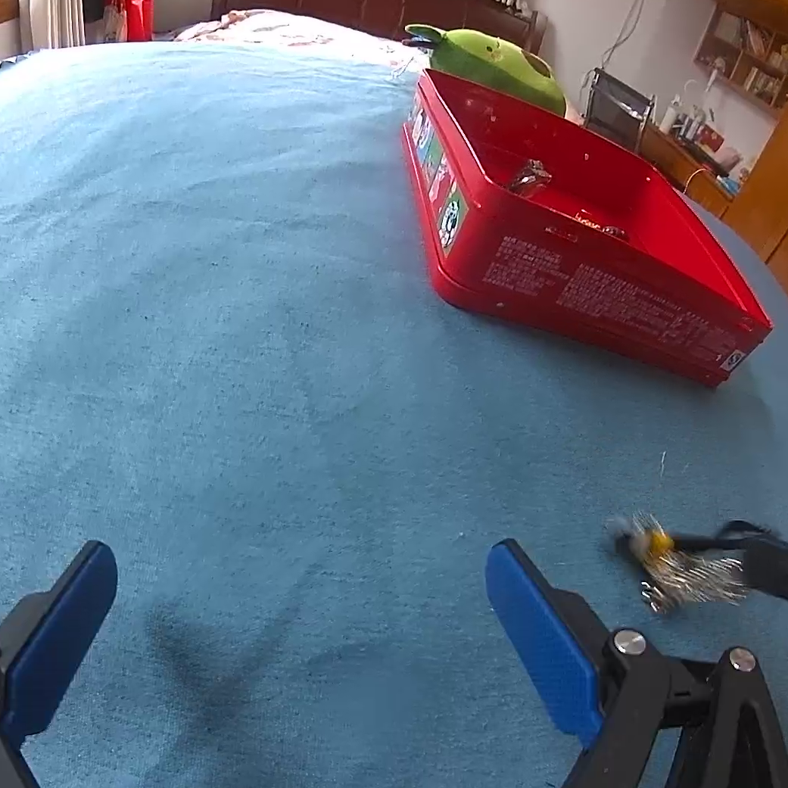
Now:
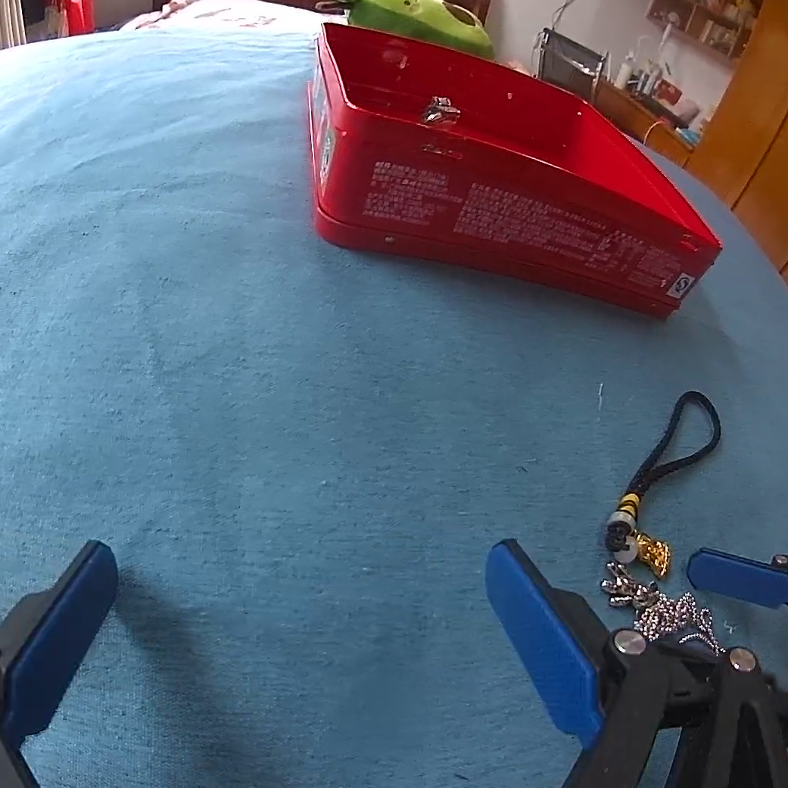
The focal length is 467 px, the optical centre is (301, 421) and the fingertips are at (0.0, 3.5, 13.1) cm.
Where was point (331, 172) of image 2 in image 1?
[459, 238]
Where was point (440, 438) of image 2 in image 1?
[546, 497]
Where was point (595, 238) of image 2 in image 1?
[670, 317]
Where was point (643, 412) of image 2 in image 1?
[695, 478]
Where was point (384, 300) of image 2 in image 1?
[496, 365]
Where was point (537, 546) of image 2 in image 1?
[615, 592]
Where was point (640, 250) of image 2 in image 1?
[704, 329]
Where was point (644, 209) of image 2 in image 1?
[712, 292]
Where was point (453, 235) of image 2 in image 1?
[555, 307]
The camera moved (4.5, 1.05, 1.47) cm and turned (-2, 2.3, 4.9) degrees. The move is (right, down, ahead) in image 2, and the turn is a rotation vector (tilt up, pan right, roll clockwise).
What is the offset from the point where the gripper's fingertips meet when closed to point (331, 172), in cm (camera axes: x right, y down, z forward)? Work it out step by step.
Match in image 1: (459, 238)
Lens distortion: too large to triangulate
Depth by eye ≈ 17.9 cm
Right of the camera ≈ 1.3 cm
Down from the camera ≈ -10.7 cm
Offset = (right, down, depth) − fingertips = (1.3, -10.7, 17.9) − (0.0, 3.5, 13.1) = (1.3, -14.2, 4.8) cm
Would the fingertips close on that exact spot? no
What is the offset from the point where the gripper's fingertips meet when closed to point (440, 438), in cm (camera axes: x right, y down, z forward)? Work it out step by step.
Match in image 1: (546, 497)
Lens distortion: too large to triangulate
Depth by eye ≈ 15.6 cm
Right of the camera ≈ 4.8 cm
Down from the camera ≈ 0.6 cm
Offset = (right, down, depth) − fingertips = (4.8, 0.6, 15.6) − (0.0, 3.5, 13.1) = (4.8, -2.9, 2.5) cm
Would the fingertips close on that exact spot? no
